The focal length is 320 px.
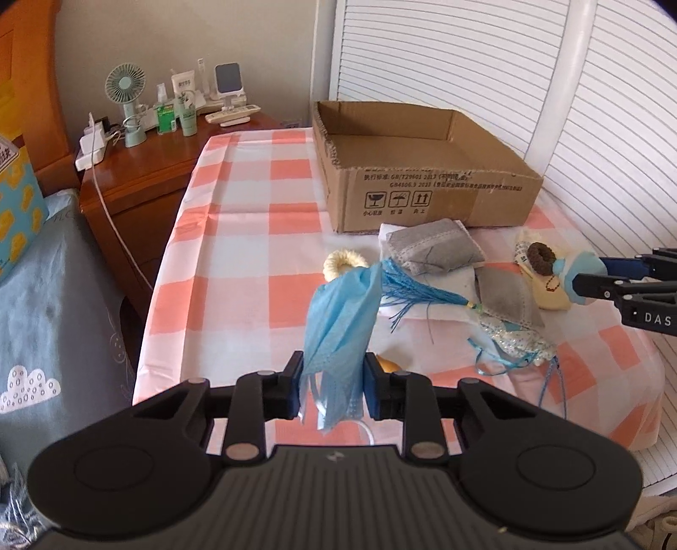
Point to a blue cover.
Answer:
(50, 305)

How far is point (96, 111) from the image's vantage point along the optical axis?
60.7 centimetres

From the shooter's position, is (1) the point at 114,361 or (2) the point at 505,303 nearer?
(2) the point at 505,303

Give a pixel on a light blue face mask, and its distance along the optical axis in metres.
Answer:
(341,322), 0.129 metres

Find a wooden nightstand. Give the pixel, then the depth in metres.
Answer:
(140, 169), 0.522 metres

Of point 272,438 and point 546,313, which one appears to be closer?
point 272,438

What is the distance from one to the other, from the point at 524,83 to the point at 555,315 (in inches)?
19.59

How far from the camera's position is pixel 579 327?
0.259 meters

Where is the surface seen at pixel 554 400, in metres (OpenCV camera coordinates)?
(0.187, 0.098, 0.207)

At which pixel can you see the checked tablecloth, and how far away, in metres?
[249, 237], 0.315 metres

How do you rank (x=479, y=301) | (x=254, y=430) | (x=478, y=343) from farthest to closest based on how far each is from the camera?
(x=479, y=301) > (x=478, y=343) > (x=254, y=430)

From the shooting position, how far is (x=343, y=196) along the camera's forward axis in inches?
11.35

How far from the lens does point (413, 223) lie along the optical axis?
327 millimetres

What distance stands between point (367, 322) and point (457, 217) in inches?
9.83

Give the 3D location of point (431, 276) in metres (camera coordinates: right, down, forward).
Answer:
(0.090, -0.007, 0.284)

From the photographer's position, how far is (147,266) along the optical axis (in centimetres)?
63.6

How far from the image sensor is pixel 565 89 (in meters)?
0.360

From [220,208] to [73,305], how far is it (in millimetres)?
300

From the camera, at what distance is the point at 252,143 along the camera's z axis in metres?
0.465

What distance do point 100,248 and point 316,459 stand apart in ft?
2.363

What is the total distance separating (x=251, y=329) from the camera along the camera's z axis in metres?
0.246
